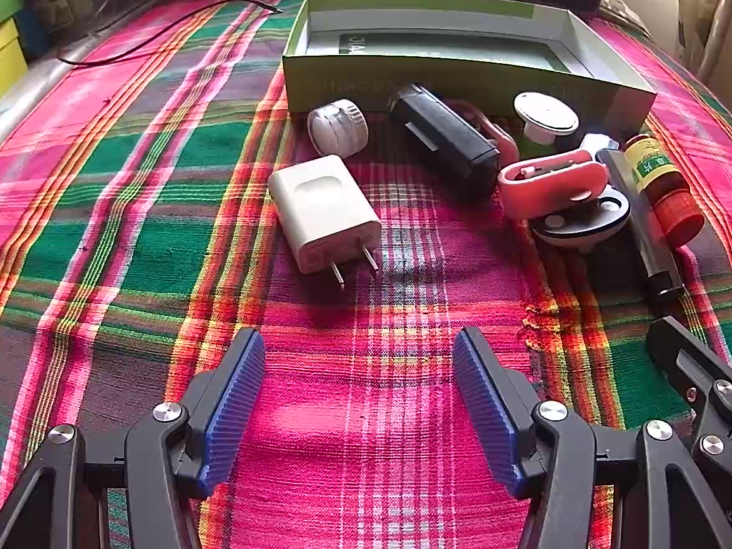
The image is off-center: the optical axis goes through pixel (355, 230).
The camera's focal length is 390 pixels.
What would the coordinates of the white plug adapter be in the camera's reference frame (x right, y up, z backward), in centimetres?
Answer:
(-1.2, 0.8, -13.7)
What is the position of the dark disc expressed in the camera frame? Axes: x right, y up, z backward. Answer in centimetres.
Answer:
(8.7, 0.3, -13.2)
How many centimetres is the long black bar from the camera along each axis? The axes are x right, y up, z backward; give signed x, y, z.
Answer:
(12.4, 0.2, -13.6)
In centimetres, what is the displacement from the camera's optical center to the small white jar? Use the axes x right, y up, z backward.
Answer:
(-0.9, 5.0, -17.0)
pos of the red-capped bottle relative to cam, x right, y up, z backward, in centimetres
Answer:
(14.6, 2.1, -13.9)
